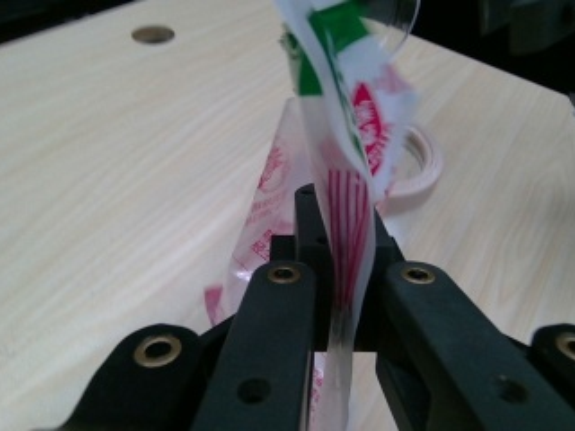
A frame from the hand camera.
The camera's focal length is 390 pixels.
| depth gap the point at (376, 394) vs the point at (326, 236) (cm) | 13 |
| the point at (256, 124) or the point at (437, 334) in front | point at (437, 334) |
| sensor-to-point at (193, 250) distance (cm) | 27 |
